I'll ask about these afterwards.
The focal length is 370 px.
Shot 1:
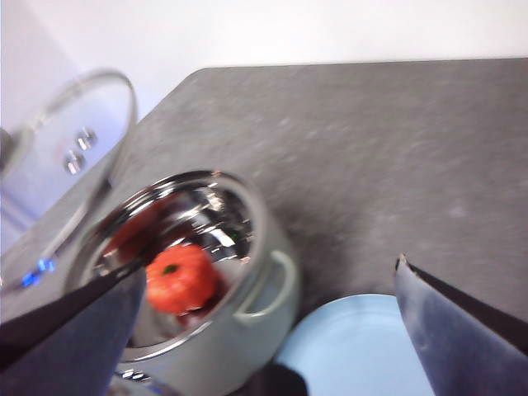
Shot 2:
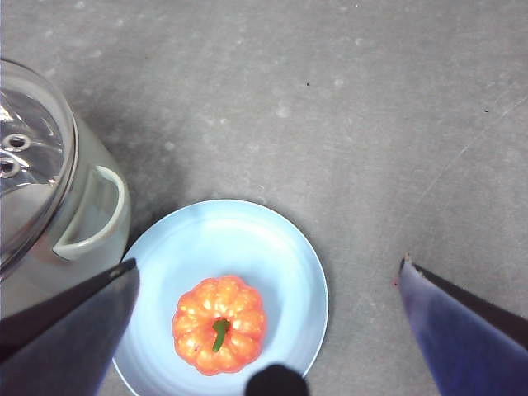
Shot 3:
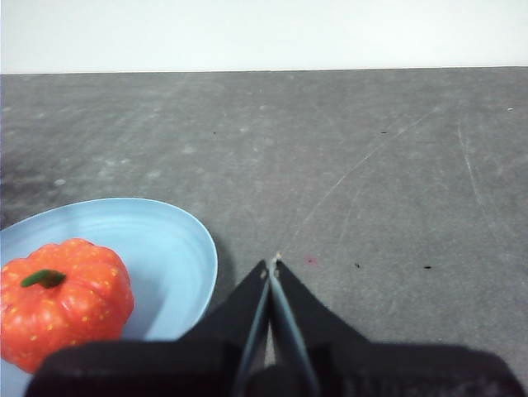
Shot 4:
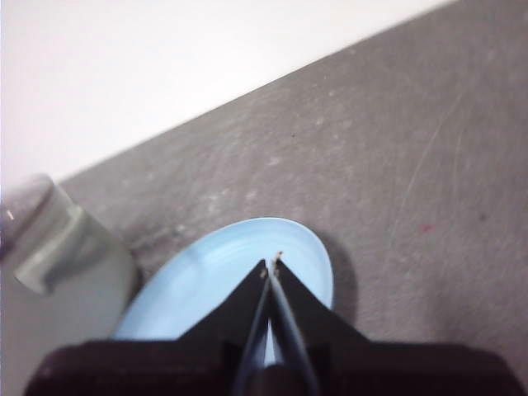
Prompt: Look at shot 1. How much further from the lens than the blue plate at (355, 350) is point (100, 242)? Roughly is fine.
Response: Approx. 3 inches.

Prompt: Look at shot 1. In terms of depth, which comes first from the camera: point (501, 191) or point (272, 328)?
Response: Point (272, 328).

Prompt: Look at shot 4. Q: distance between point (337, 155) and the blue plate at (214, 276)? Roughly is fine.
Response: Approx. 7 inches.

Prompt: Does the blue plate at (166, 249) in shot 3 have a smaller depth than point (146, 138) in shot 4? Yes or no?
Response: Yes.

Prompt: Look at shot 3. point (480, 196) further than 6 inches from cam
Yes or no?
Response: Yes.

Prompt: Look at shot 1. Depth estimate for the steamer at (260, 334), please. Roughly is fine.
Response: Approx. 14 inches.

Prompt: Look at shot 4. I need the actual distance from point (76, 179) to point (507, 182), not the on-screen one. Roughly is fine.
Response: Approx. 37 inches.

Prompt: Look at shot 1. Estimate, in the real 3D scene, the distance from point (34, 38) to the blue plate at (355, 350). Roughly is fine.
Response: Approx. 50 inches.

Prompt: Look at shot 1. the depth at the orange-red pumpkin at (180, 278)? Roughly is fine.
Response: Approx. 16 inches.

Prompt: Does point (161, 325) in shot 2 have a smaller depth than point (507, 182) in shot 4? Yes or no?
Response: No.

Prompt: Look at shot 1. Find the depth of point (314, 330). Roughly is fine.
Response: Approx. 16 inches.

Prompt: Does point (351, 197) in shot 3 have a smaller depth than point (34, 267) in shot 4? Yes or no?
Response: No.

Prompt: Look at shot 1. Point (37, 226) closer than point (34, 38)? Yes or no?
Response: Yes.

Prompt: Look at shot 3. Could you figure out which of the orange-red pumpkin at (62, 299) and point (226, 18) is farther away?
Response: Point (226, 18).

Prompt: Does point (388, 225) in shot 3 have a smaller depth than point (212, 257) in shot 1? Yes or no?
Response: Yes.

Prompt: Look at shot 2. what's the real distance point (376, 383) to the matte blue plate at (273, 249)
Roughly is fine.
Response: Approx. 6 inches.

